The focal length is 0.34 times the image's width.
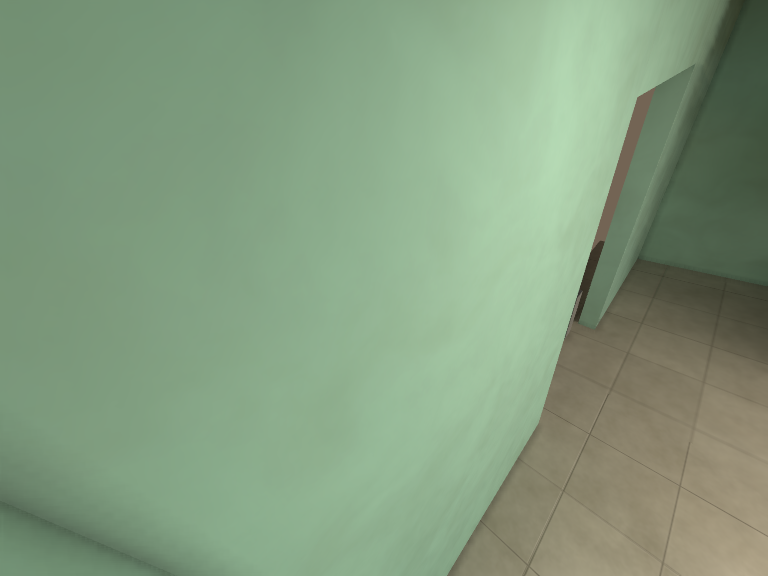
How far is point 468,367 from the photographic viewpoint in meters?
0.75

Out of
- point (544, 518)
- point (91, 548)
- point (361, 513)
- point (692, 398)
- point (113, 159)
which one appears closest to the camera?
point (113, 159)

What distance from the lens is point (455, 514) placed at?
4.110 ft

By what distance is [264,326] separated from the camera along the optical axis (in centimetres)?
29.7

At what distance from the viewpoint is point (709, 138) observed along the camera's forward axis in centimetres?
284.3

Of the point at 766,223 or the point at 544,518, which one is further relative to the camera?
the point at 766,223

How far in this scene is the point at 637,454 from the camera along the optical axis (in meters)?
1.99

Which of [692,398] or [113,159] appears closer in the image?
[113,159]

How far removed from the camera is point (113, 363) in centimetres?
21.8

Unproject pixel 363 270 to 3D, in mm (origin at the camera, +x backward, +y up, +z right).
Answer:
(-369, 22, -26)

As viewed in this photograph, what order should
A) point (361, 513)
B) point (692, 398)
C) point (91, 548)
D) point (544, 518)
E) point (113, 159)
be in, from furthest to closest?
point (692, 398)
point (544, 518)
point (361, 513)
point (91, 548)
point (113, 159)

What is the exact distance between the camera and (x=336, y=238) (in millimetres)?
323

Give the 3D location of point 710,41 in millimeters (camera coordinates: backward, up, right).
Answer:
(-1804, 1542, 2043)

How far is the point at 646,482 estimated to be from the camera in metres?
1.86

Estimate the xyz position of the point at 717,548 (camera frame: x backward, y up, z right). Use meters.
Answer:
(-1.580, -1.427, 1.827)

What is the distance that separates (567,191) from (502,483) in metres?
1.99

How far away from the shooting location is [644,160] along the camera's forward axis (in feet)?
6.71

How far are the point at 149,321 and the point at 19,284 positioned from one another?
0.227 ft

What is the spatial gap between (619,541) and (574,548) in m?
0.26

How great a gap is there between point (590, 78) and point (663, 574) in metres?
2.41

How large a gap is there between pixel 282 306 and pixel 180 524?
0.841 ft

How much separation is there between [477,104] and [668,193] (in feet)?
13.94
